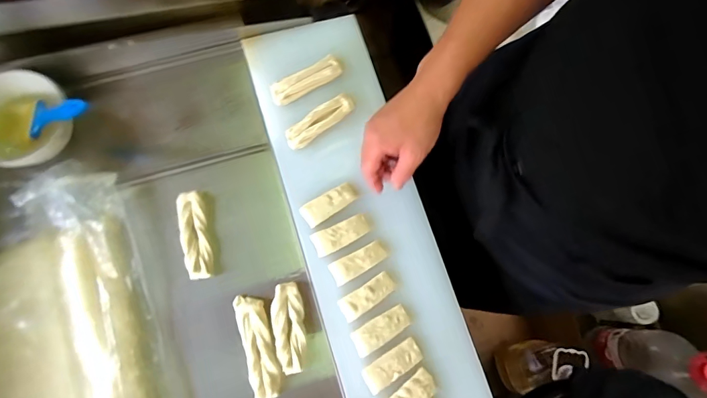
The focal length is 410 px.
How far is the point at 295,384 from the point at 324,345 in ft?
0.21

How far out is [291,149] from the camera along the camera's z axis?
25.69 inches

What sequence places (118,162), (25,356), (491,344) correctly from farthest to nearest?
(491,344), (118,162), (25,356)

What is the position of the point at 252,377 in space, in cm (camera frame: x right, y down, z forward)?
(-12.9, 22.9, 52.1)

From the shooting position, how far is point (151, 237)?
59.2cm

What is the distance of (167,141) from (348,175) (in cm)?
28.7

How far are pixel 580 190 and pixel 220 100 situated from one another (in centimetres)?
50.8

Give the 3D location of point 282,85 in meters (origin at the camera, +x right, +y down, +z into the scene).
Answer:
(-0.105, -0.168, 0.608)

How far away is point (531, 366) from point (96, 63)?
145.7 centimetres

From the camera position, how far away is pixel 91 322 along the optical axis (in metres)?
0.50

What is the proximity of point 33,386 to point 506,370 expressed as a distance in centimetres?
131.0

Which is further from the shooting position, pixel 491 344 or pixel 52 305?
pixel 491 344

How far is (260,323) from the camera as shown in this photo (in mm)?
530

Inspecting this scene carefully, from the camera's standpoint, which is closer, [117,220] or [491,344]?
[117,220]

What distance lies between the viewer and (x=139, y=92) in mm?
640

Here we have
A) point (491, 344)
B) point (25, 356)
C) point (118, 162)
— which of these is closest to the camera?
point (25, 356)

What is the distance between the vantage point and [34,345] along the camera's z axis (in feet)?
1.66

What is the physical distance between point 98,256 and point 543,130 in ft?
1.82

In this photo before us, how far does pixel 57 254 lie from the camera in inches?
20.81

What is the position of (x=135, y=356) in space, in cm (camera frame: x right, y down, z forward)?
(-27.0, 19.6, 50.1)

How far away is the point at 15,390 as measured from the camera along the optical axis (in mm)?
490

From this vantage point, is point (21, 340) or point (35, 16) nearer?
point (21, 340)

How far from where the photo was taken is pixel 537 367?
4.495ft
